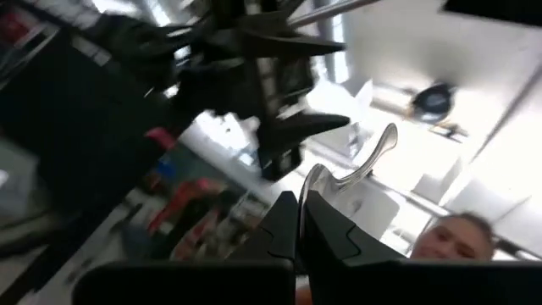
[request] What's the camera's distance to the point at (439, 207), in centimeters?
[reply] 324.7 centimeters.
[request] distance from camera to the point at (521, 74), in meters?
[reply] 1.860 meters.
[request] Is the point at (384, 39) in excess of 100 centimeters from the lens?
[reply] Yes.
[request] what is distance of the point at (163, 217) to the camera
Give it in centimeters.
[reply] 324.5 centimeters.
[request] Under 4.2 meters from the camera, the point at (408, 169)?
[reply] Yes.
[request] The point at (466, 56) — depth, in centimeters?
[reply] 197.2 centimeters.
